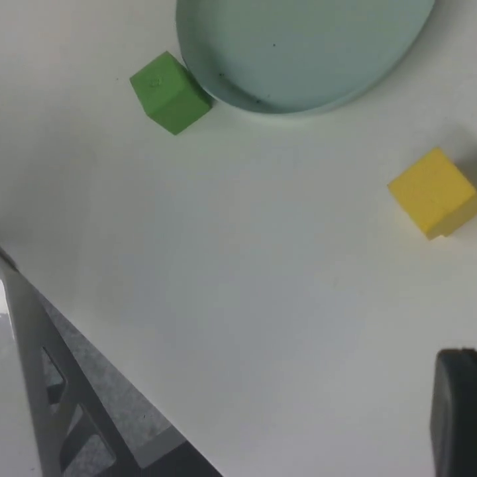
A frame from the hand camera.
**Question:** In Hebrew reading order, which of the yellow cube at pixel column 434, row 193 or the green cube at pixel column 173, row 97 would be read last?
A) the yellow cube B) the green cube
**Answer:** B

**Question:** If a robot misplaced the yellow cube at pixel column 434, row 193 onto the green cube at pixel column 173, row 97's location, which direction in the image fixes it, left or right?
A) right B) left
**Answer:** A

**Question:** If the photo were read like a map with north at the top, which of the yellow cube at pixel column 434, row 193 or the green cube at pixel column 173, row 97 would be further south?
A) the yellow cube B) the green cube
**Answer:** A

